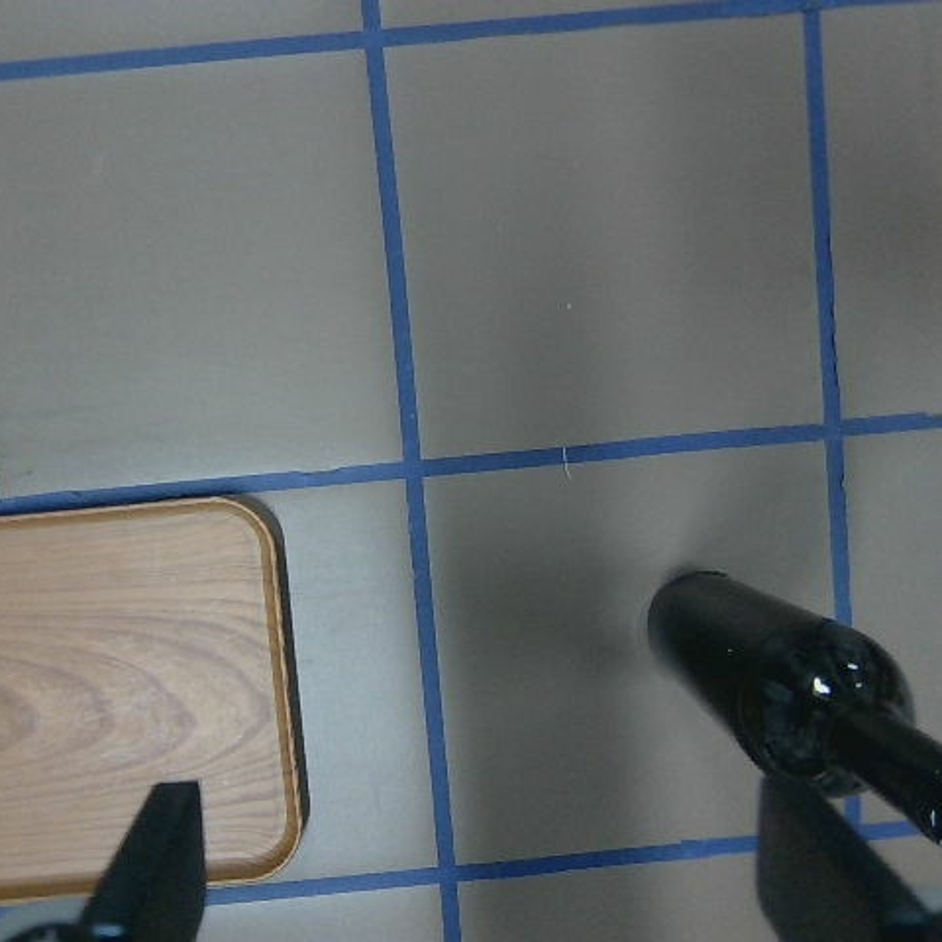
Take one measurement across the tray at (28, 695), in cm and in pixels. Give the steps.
Physical span ≈ 22.3 cm
Edges: (10, 516), (45, 895)
Span in the image = √((45 - 10)² + (895 - 516)²) = 381 px
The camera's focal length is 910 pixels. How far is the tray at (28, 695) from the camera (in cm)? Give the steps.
Depth = focal length · physical span / span in the image = 910 · 22.3 / 381 = 53.3 cm
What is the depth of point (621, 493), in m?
0.520
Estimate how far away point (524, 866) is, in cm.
53.3
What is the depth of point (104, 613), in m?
0.519
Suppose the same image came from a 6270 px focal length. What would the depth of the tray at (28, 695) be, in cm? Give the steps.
Depth = focal length · physical span / span in the image = 6270 · 22.3 / 381 = 367.0 cm
